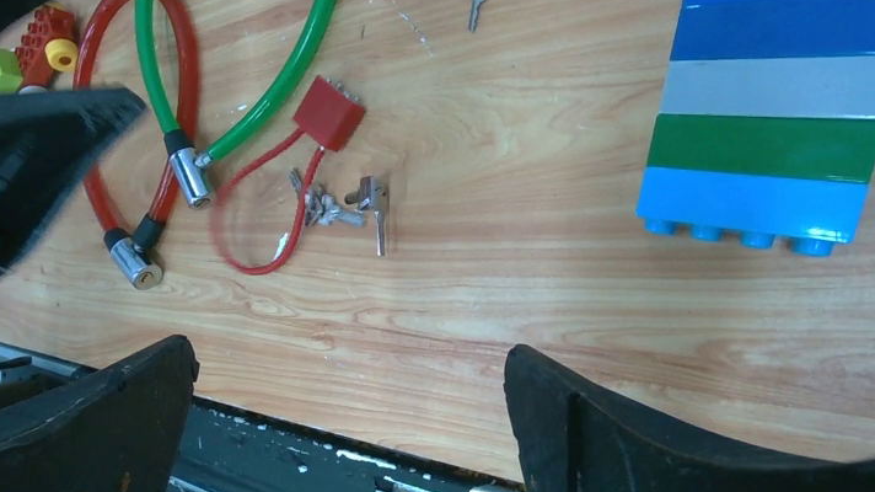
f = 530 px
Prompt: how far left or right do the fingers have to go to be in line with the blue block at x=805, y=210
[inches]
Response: Right by 5.8 in

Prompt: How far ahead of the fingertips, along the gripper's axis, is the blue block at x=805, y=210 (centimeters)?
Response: 4.6 cm

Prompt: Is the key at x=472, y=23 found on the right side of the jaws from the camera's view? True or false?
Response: True

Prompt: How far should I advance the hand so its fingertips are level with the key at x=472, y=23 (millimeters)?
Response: 188 mm

